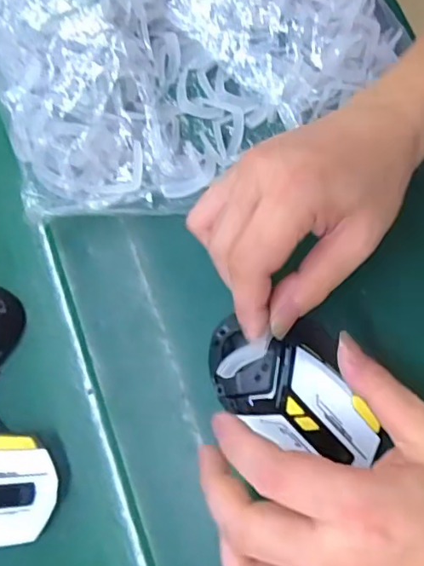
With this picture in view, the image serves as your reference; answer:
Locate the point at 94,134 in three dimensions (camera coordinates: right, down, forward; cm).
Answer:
(-8.0, -10.5, 37.0)

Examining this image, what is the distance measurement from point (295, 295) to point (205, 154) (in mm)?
146

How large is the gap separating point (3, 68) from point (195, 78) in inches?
5.33

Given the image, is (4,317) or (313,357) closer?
(313,357)

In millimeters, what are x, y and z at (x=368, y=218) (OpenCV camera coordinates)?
(82, -34, 259)

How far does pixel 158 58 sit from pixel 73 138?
0.296 ft

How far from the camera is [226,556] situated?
0.256 metres

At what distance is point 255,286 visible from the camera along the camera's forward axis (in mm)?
248

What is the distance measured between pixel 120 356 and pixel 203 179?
0.128 metres

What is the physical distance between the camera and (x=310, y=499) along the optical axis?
232mm

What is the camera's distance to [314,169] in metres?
0.238

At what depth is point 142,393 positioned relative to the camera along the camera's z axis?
34.5cm

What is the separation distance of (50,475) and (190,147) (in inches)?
8.92

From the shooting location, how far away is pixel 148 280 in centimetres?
36.1

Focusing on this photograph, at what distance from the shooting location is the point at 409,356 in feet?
1.073

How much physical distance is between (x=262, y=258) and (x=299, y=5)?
21.5 centimetres

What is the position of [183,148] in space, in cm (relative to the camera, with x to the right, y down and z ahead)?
(-1.9, -9.6, 36.8)

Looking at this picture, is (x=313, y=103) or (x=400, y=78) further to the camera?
(x=313, y=103)

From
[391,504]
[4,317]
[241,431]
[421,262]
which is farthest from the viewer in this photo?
[4,317]

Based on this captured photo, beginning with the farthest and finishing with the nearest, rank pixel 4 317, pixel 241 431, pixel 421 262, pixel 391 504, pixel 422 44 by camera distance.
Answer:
1. pixel 4 317
2. pixel 421 262
3. pixel 422 44
4. pixel 241 431
5. pixel 391 504

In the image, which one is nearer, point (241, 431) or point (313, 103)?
point (241, 431)

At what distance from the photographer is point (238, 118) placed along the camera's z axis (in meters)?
0.362

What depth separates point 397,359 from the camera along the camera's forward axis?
1.074 feet
